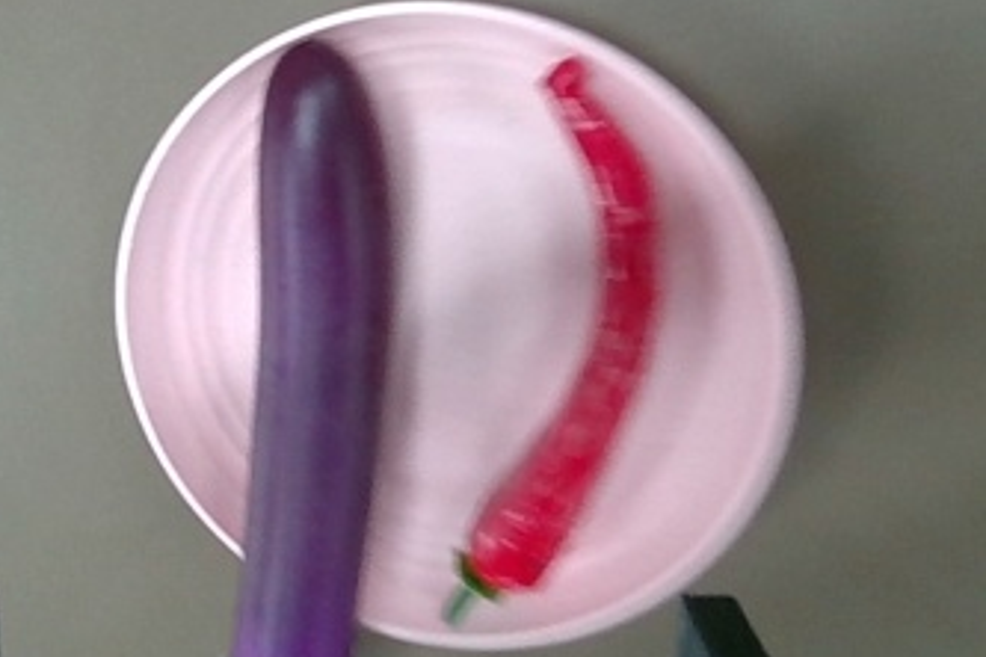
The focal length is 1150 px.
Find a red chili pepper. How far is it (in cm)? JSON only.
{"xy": [528, 519], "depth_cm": 34.0}
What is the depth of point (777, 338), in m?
0.31
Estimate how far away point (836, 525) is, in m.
0.34
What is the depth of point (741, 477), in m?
0.32
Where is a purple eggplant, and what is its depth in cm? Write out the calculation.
Location: (324, 170)
Edges: (252, 459), (374, 467)
Apparent size = sqrt((374 - 252)^2 + (467 - 459)^2) = 122 px
Physical size: about 3.5 cm
Depth = focal length * physical size / apparent size = 1150 * 3.5 / 122 = 33.0 cm
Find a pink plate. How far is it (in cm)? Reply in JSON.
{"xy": [495, 208], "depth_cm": 33.7}
